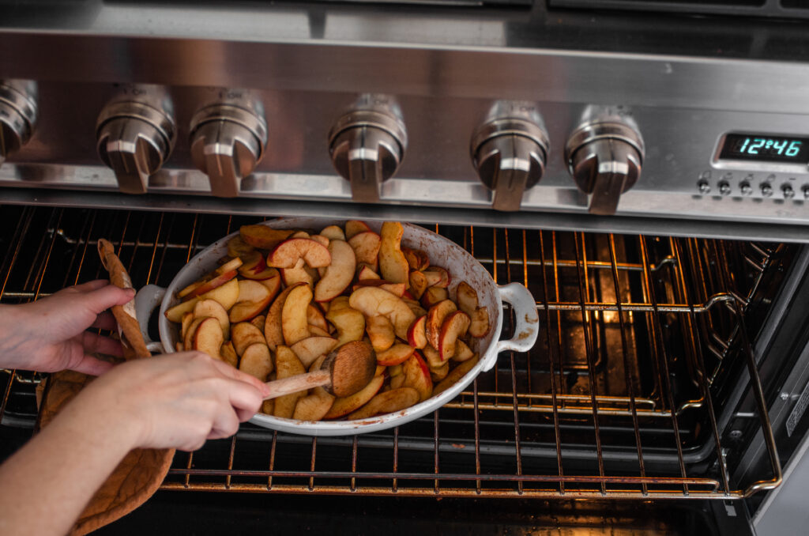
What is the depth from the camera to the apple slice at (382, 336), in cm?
100.2
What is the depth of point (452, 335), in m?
1.01
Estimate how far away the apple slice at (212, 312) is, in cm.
99.2
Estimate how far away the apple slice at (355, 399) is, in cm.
95.5
